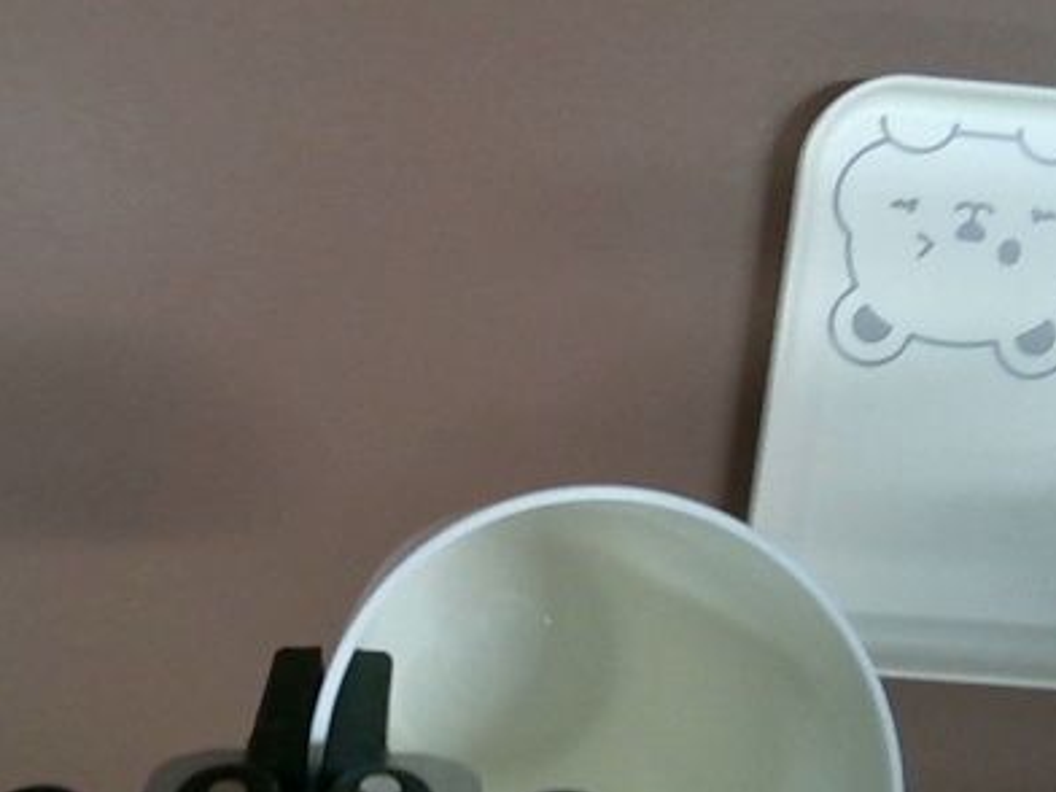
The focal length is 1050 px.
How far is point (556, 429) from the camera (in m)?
0.394
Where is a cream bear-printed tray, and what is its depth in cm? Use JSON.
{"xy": [1006, 448], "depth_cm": 39.1}
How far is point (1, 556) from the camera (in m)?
0.403
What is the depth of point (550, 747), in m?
0.206
